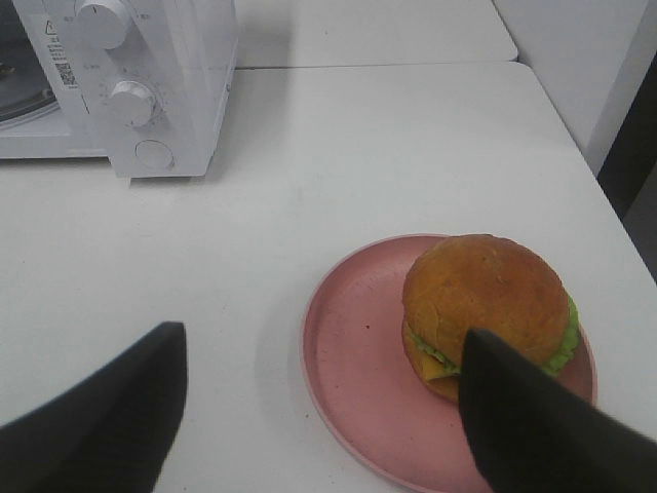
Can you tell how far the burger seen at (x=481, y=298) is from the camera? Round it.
That's 0.26 metres.

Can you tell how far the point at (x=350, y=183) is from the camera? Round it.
That's 0.53 metres.

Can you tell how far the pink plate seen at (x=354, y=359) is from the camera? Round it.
That's 0.38 metres.

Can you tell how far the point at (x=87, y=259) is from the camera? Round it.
That's 0.47 metres.

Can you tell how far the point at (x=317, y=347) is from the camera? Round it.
That's 0.38 metres.

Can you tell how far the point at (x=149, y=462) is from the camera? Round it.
That's 0.09 metres.

